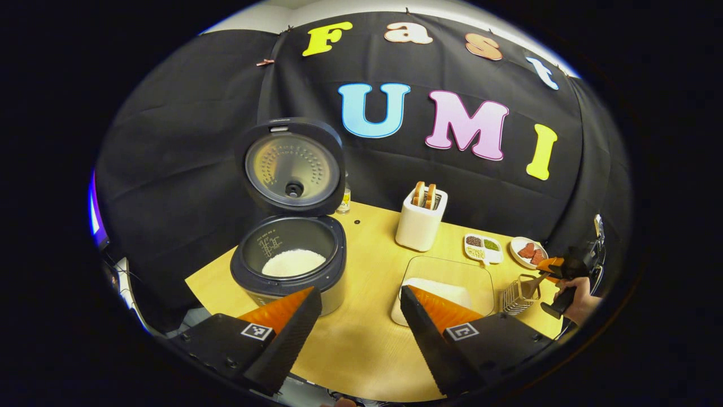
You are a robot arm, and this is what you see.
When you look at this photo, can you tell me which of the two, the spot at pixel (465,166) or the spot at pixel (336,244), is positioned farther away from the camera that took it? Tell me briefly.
The spot at pixel (465,166) is the farther one.

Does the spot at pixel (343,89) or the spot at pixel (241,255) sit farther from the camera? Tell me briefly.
I think the spot at pixel (343,89).

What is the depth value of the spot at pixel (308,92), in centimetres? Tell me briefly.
73.9 centimeters or so.

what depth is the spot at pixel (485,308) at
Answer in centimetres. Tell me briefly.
Approximately 30.7 centimeters.

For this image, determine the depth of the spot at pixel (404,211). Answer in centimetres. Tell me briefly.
That's 52.4 centimeters.

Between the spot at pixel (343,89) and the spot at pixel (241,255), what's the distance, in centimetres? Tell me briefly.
85.6 centimeters or so.

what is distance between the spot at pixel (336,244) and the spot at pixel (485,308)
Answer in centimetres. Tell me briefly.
Estimated: 42.3 centimeters.

